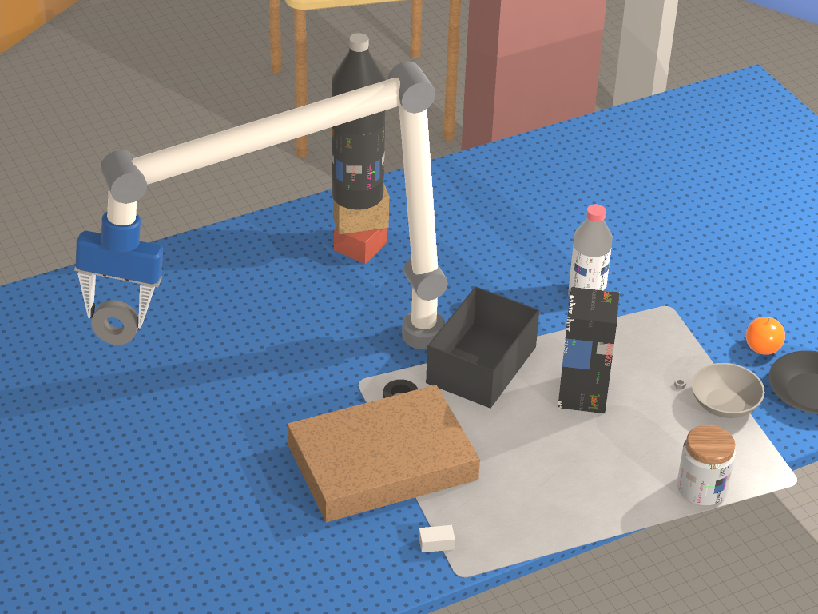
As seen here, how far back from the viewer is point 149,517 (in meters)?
2.756

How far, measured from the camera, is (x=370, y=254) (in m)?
3.208

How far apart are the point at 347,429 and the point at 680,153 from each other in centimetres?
99.2

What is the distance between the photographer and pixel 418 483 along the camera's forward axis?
109.38 inches

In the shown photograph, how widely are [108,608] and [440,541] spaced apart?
483 mm

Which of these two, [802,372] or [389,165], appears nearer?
[802,372]

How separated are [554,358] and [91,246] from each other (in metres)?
0.791

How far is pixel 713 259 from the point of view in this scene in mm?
3239

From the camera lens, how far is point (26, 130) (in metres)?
4.739

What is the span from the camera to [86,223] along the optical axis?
446.4 centimetres

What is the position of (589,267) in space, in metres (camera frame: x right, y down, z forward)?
(0.297, -0.065, 3.080)

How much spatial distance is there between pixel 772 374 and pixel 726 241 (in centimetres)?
36.6

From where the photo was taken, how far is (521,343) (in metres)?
2.974

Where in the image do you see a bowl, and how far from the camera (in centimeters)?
[728,389], 298.6 centimeters

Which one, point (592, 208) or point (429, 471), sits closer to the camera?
point (429, 471)

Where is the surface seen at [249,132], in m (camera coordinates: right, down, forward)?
(-0.228, -0.249, 2.665)

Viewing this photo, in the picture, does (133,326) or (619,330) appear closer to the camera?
(133,326)

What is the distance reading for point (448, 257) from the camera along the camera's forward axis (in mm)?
3226
